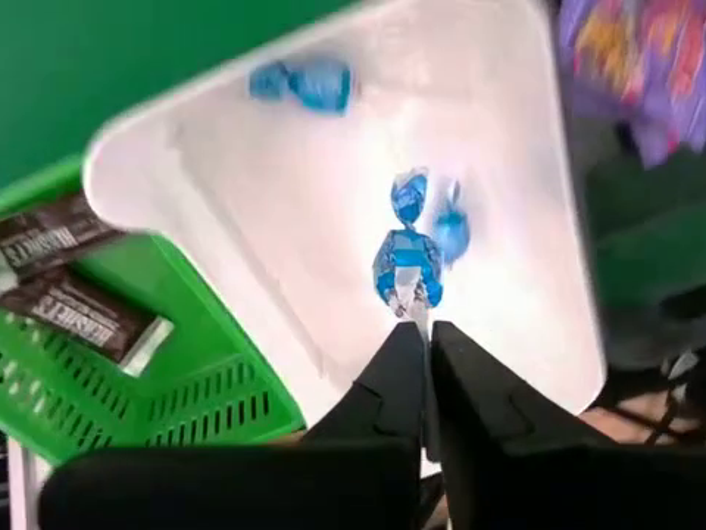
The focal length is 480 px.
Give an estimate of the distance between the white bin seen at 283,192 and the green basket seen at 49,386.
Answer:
Around 14.4 cm
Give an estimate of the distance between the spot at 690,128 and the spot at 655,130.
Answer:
Around 3.2 cm
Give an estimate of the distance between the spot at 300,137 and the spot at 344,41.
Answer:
Around 4.4 cm
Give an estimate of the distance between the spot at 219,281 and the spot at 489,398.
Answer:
Around 14.5 cm
